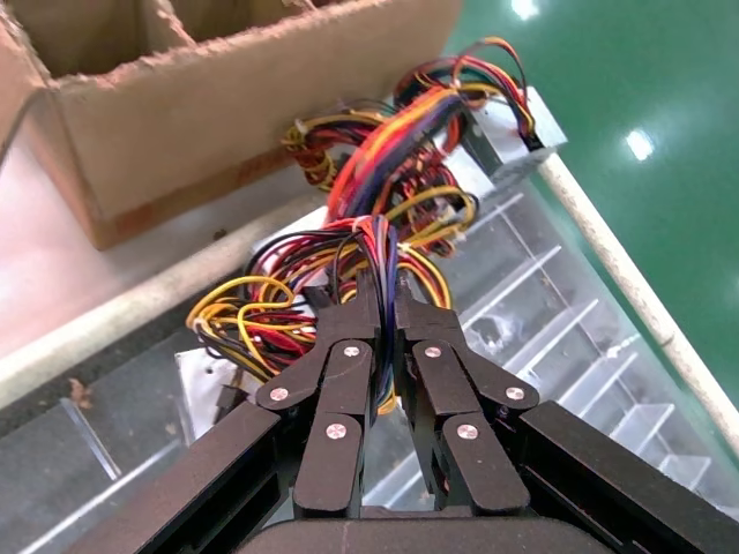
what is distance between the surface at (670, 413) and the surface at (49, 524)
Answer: 25.0 inches.
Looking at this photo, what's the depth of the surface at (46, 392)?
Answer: 14.0 inches.
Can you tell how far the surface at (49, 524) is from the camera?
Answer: 14.6 inches.
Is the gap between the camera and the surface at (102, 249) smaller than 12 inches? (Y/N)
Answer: N.
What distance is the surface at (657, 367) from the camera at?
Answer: 23.5 inches.
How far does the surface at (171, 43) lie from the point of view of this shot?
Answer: 13.9 inches.
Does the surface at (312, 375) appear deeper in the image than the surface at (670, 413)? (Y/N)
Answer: N.
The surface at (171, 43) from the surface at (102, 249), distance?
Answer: 10.3 inches.
